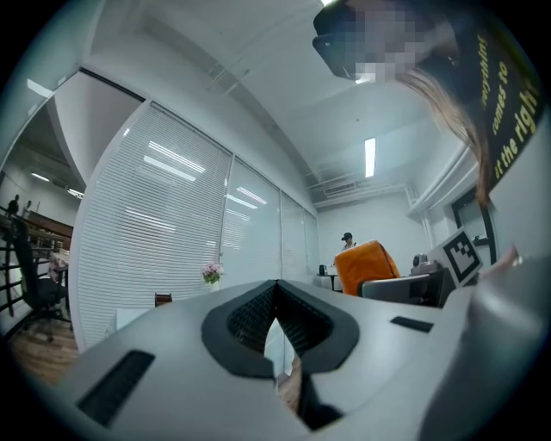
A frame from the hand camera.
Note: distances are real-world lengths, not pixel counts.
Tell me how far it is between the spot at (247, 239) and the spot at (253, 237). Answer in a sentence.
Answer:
Measured in 3D, the distance from the spot at (247, 239) to the spot at (253, 237) is 0.106 meters.
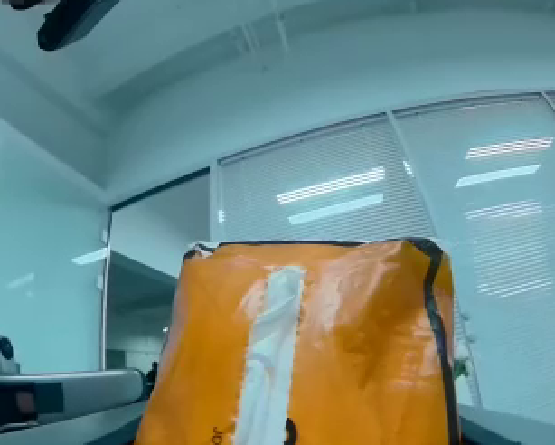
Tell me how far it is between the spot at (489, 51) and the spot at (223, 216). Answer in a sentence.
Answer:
Measured in 3D, the distance from the spot at (489, 51) to the spot at (223, 216) is 2.118 meters.
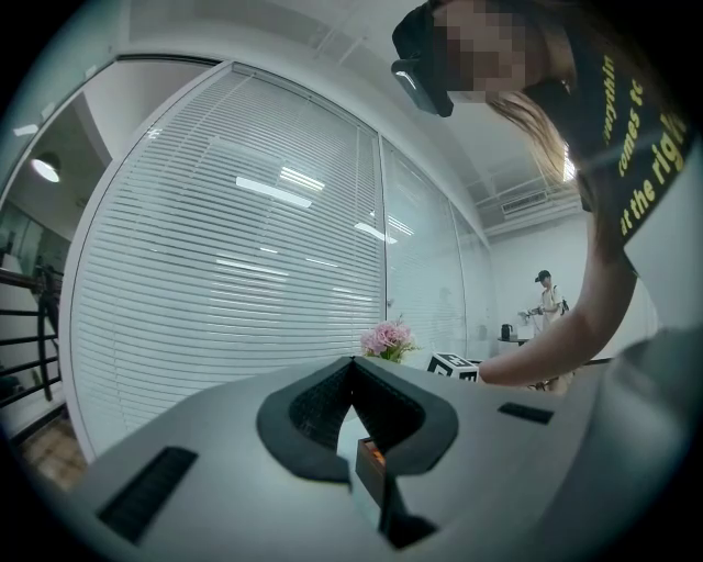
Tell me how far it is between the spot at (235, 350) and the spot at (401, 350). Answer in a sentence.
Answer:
Measured in 3D, the distance from the spot at (235, 350) to the spot at (401, 350) is 0.460 meters.
